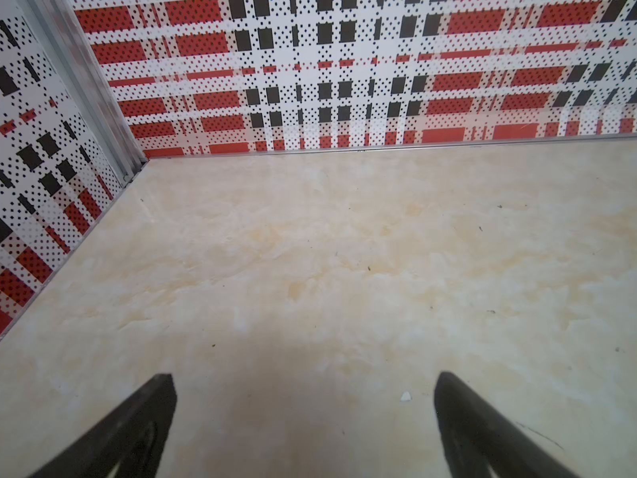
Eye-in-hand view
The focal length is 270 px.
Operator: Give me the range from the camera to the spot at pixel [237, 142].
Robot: 450 millimetres
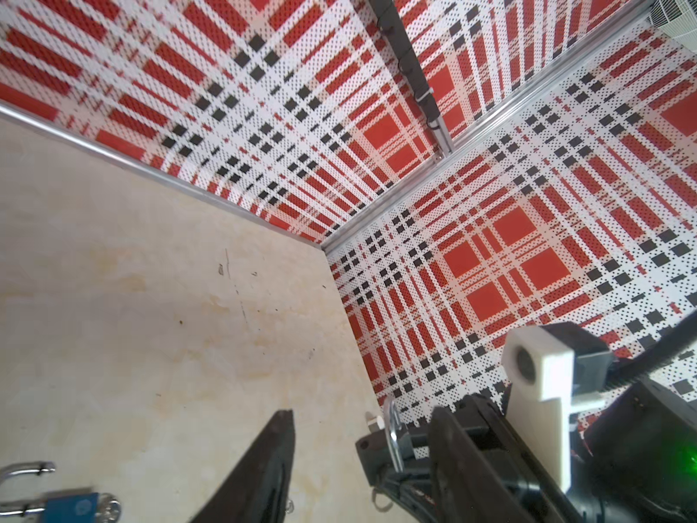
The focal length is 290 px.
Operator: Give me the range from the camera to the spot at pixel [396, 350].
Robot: 787 millimetres
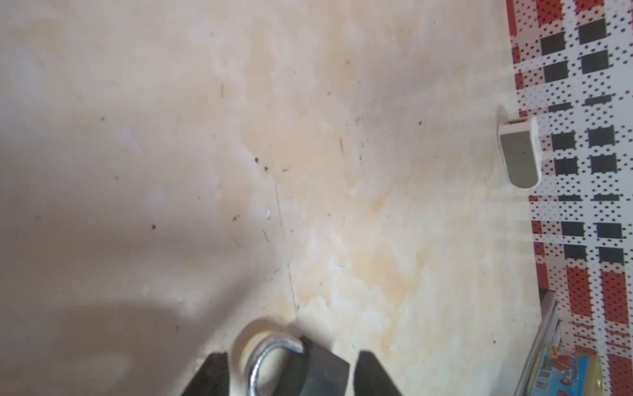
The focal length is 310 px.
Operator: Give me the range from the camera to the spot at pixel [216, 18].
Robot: 110 millimetres
